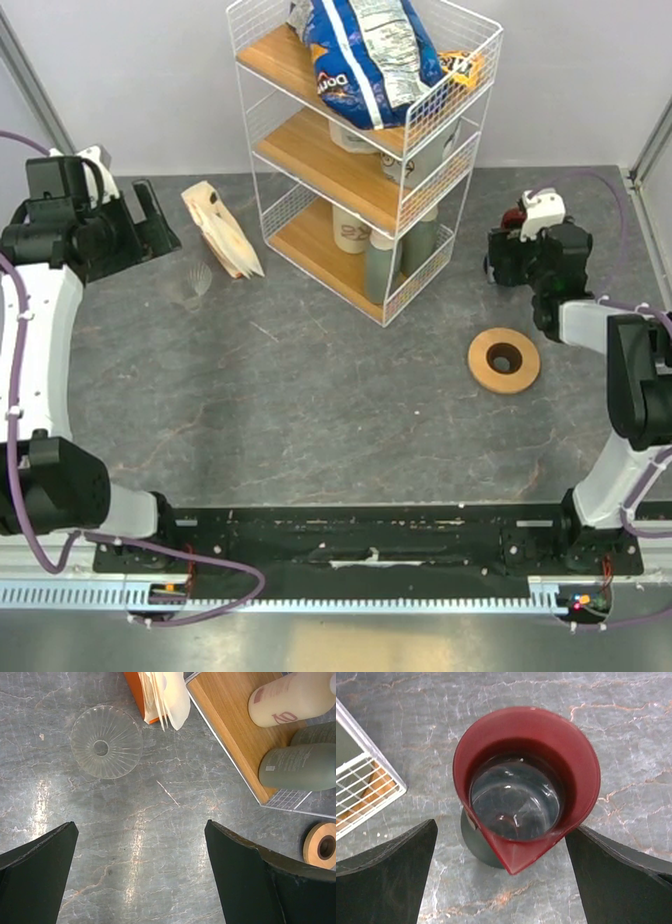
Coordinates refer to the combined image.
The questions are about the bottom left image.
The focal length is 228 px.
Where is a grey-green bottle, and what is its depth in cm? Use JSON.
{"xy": [306, 766], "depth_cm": 36.5}
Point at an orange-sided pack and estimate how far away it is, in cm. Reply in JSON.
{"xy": [136, 690], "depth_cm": 34.1}
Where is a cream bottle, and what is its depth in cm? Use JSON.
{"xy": [290, 698], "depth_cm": 35.1}
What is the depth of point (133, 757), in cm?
32.0
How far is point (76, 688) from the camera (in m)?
0.353
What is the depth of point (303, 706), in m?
0.343
